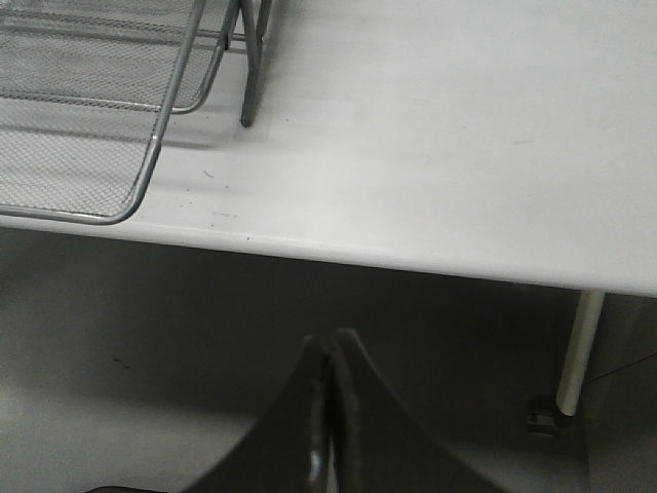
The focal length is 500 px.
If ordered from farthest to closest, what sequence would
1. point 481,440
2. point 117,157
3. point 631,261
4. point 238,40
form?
point 481,440 → point 238,40 → point 117,157 → point 631,261

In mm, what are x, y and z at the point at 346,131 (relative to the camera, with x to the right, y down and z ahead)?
(19, -92, 454)

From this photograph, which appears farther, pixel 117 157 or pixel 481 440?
pixel 481 440

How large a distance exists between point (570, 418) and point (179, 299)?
2.772 ft

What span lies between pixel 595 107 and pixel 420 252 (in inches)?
8.79

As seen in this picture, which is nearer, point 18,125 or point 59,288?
point 18,125

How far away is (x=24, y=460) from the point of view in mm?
1017

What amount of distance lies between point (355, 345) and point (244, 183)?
0.341 meters

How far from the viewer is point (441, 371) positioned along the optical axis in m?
1.032

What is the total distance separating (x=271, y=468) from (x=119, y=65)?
1.622 ft

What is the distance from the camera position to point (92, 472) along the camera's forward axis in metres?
1.004

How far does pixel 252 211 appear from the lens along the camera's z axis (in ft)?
1.374

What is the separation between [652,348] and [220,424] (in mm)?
782

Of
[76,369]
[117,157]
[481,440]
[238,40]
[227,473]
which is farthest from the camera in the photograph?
[76,369]

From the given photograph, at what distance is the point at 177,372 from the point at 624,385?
839 mm

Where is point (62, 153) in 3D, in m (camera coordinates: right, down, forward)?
(-0.230, -0.071, 0.446)

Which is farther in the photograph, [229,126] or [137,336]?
[137,336]

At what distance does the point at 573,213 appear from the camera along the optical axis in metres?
0.415

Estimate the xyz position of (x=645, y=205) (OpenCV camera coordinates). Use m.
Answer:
(0.262, -0.024, 0.418)

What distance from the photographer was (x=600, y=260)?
397mm

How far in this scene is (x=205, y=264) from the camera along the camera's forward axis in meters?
1.156

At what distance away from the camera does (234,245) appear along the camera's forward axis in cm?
41.1

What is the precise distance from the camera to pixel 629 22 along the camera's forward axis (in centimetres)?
51.2
